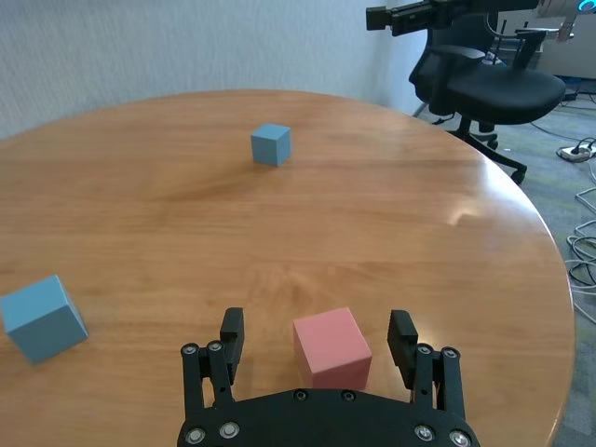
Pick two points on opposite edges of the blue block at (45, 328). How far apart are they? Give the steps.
True size ≈ 4.1 cm
Edges: (26, 288), (57, 353)
Size in the image = √((57 - 26)² + (353 - 288)²) = 72 px
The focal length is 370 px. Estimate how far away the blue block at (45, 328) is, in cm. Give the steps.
Depth = focal length × true size / size in the image = 370 × 4.1 / 72 = 21.1 cm
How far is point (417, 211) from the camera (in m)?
0.306
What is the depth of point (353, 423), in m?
0.098
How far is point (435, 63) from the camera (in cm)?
155.9
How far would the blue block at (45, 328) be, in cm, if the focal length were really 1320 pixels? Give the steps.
Depth = focal length × true size / size in the image = 1320 × 4.1 / 72 = 75.2 cm
